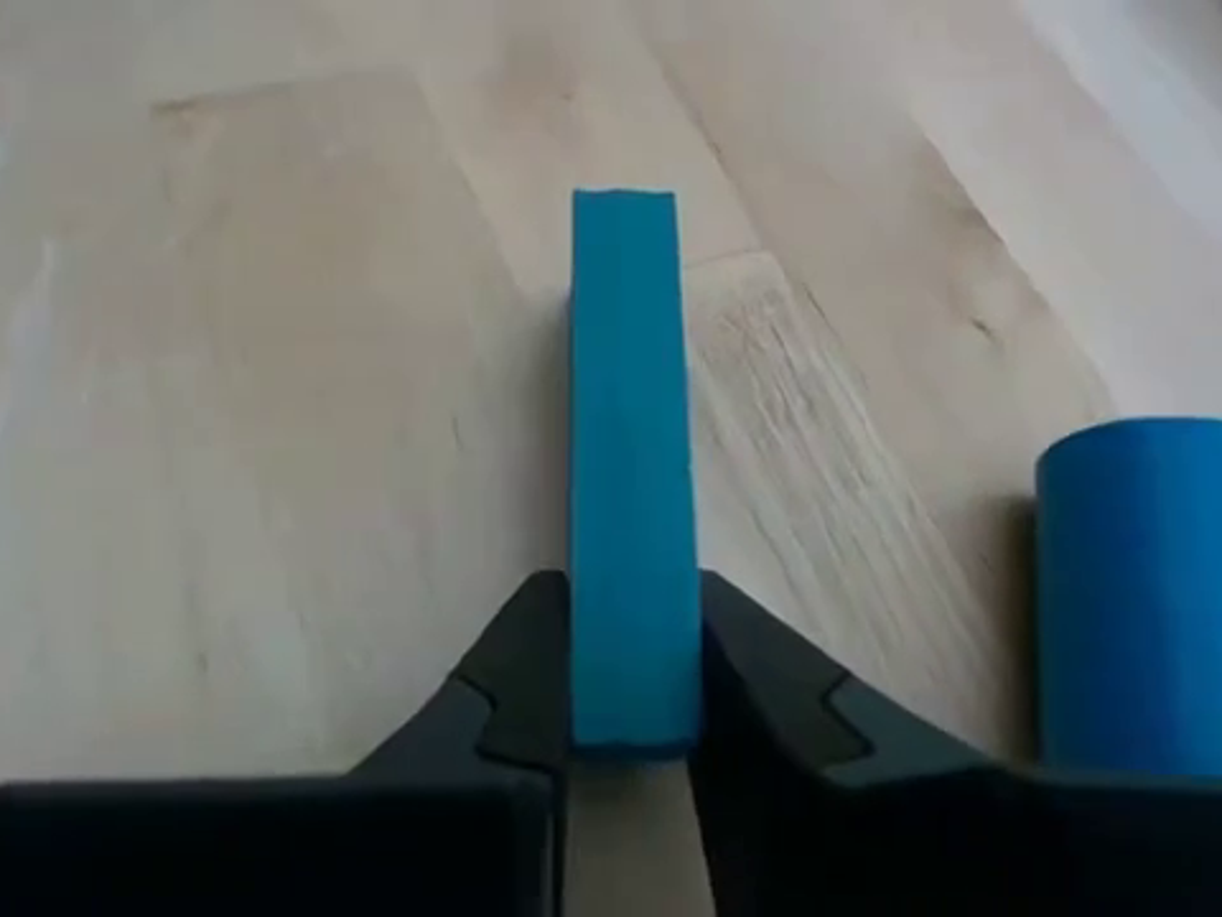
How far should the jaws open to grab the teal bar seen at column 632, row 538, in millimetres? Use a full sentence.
The span of the teal bar seen at column 632, row 538 from edge to edge is 14 millimetres.
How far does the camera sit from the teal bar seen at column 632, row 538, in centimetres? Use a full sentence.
The range from the camera to the teal bar seen at column 632, row 538 is 9.3 centimetres.
